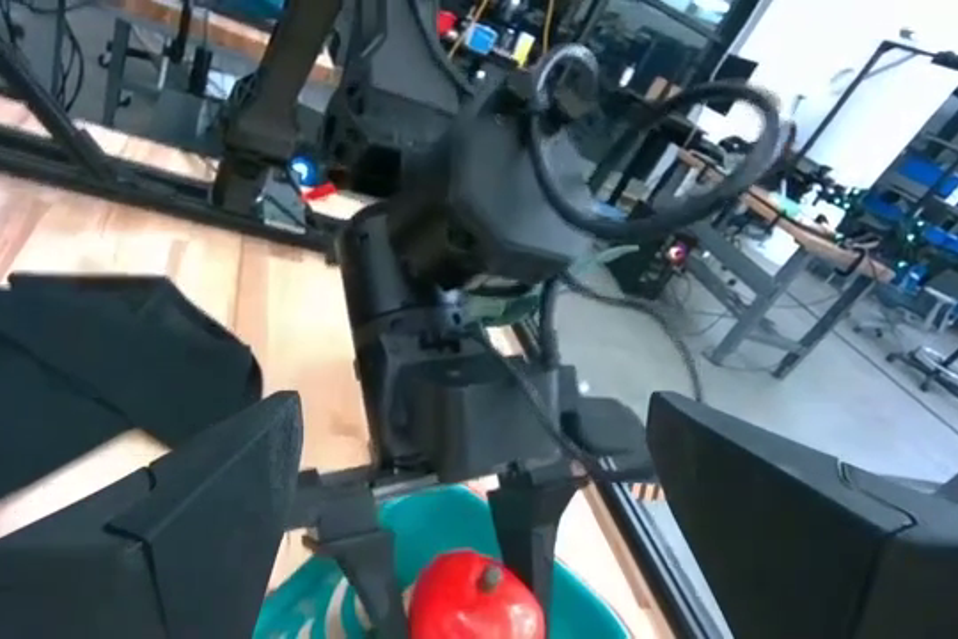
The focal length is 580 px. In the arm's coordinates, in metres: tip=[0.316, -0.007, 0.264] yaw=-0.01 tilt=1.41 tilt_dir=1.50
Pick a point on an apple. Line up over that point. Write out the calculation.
Apple: at (474, 595)
Spot straight below the gripper: below the picture
Offset right in the picture ≈ 0.060 m
Offset up in the picture ≈ 0.060 m
Picture right, in the arm's axes = (cos(yaw), sin(yaw)) = (cos(-0.01), sin(-0.01)) = (1.000, -0.010)
Picture up, in the arm's axes = (-sin(yaw), cos(yaw)) = (0.010, 1.000)
Move = offset right × picture right + offset up × picture up = 0.060 × (1.000, -0.010) + 0.060 × (0.010, 1.000) = (0.061, 0.059) m
Target = tip + move = (0.316, -0.007) + (0.061, 0.059) = (0.377, 0.052) m
Distance to move = √(0.061² + 0.059²) = 0.085 m
Lined up before moving (within 0.02 m)? 0.085 ≥ 0.02, so no
